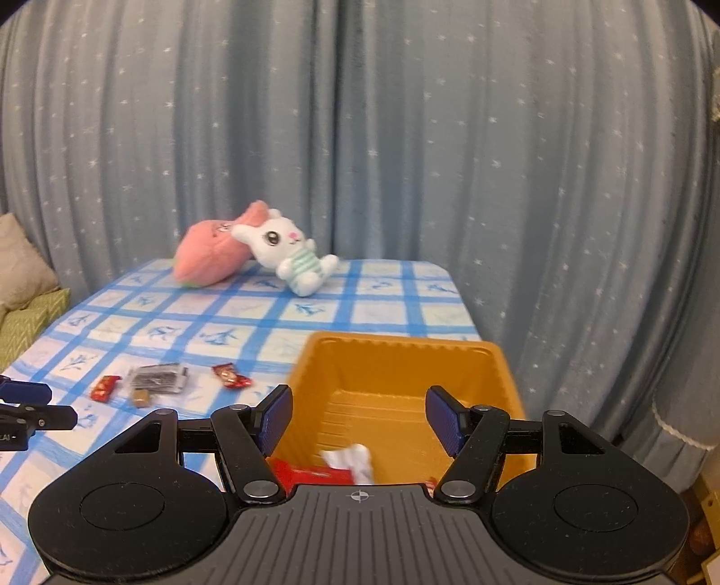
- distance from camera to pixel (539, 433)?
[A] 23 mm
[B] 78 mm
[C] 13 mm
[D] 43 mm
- [B]
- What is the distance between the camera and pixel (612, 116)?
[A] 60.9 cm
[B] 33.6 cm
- [A]
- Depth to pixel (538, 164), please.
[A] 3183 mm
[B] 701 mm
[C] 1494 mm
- [B]
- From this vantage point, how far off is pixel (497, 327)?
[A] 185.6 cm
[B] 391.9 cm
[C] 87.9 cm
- [C]
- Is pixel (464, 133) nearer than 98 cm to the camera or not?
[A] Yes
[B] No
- [A]
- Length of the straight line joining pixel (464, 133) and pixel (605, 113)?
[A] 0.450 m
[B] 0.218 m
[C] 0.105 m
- [A]
